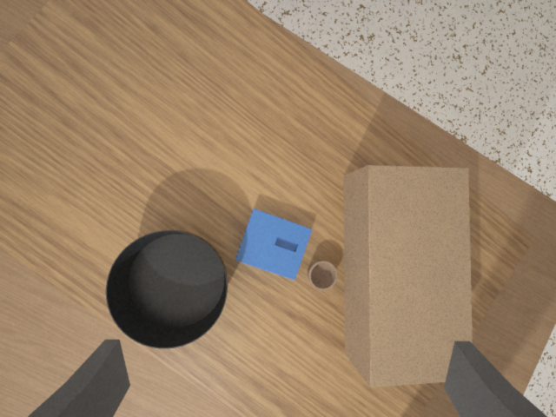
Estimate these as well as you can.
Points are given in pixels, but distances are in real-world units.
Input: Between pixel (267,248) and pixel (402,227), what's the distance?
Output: 15.2 centimeters
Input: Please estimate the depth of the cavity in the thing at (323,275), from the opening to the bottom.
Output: 1.6 centimeters
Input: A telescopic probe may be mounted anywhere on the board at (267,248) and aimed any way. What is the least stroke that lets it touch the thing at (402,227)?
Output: 4.5 centimeters
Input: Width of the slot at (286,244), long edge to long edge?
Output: 1.0 centimeters
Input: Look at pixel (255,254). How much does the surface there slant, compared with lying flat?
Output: 0 degrees
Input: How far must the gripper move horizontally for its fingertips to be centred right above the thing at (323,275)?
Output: 8.4 centimeters
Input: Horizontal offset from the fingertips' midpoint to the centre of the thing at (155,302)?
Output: 9.2 centimeters
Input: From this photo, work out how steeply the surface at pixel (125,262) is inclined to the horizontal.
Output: 82 degrees
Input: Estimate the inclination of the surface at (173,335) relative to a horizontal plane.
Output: 83 degrees
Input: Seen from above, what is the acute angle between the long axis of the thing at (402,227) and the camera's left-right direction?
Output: 90 degrees
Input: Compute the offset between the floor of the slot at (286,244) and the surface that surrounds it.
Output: 0.6 centimeters
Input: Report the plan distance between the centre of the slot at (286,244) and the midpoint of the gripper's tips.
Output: 4.2 centimeters
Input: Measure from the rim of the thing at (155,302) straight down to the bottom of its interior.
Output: 4.4 centimeters
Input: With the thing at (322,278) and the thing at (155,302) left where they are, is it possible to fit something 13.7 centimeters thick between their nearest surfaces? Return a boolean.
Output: False
